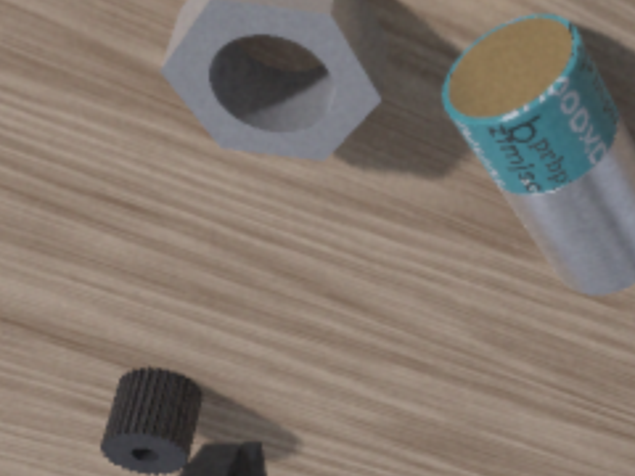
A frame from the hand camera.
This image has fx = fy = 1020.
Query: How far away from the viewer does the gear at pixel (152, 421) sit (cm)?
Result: Estimated at 26.7 centimeters.
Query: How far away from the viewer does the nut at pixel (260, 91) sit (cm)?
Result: Estimated at 19.2 centimeters.
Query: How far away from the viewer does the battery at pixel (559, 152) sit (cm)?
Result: Estimated at 16.9 centimeters.
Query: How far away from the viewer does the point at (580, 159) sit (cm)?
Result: Estimated at 17.1 centimeters.
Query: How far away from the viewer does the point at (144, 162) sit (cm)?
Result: Estimated at 22.0 centimeters.
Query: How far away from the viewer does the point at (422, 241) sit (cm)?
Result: Estimated at 22.8 centimeters.
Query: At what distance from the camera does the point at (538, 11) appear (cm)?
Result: Close to 17.9 centimeters.
